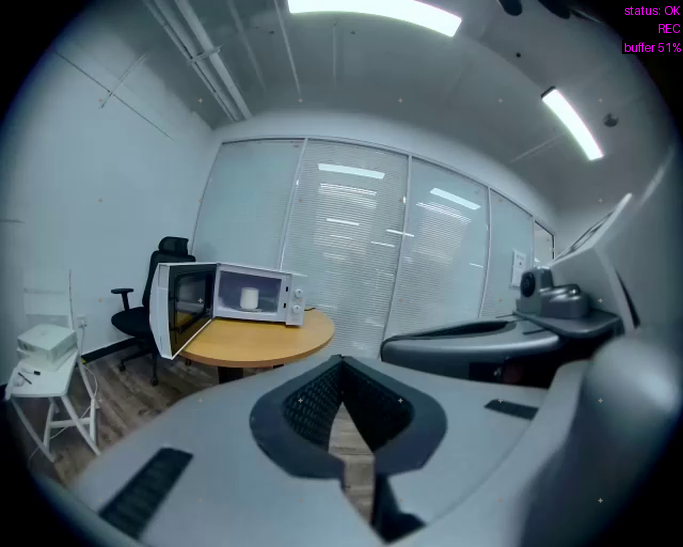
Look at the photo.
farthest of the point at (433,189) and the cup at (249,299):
the point at (433,189)
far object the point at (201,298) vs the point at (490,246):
the point at (490,246)
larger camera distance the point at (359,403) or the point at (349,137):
the point at (349,137)
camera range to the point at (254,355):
44.7cm
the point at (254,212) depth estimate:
147.6cm
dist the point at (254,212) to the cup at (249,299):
117.4cm
